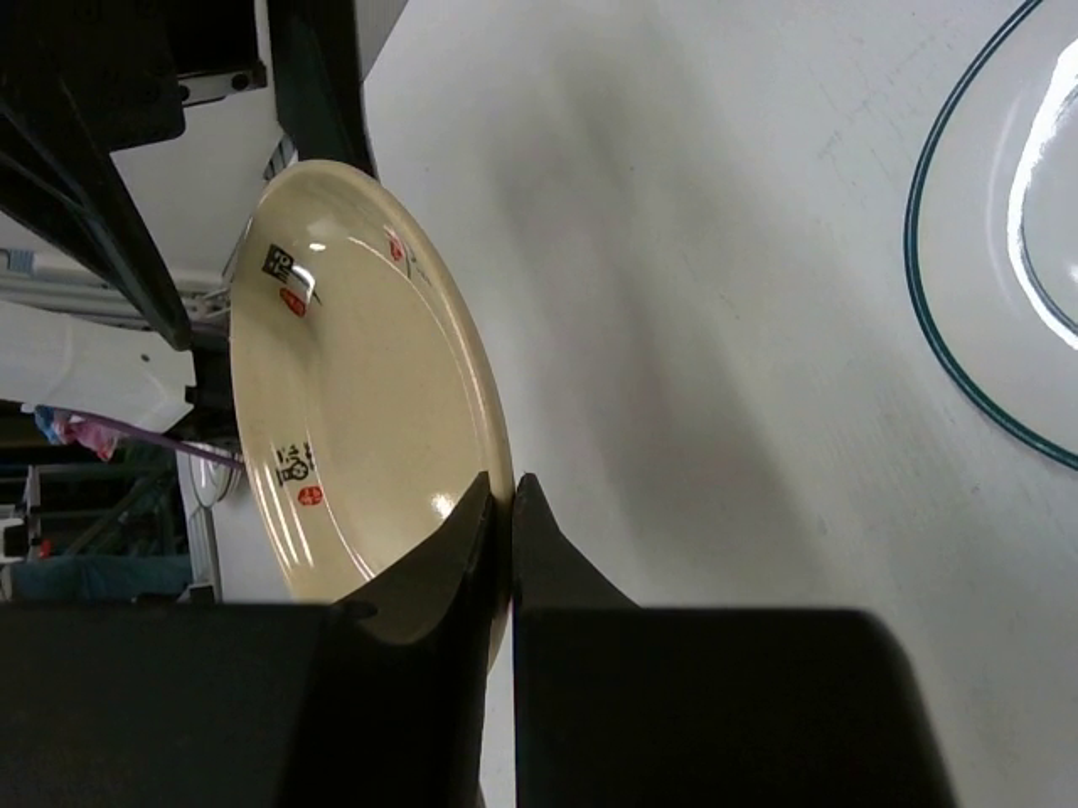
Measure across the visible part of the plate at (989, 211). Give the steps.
Actual span ≈ 13.5 cm
Opposite edges: (991, 39), (991, 416)
Span in pixels = 416 − 39 = 377 px
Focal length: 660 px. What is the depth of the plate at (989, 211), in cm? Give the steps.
Distance = focal length × actual span ÷ span in pixels = 660 × 13.5 ÷ 377 = 23.6 cm
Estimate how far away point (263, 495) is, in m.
0.24
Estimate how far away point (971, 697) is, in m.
0.24
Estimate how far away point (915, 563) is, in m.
0.25
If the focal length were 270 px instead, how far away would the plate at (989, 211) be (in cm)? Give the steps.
Distance = focal length × actual span ÷ span in pixels = 270 × 13.5 ÷ 377 = 9.7 cm
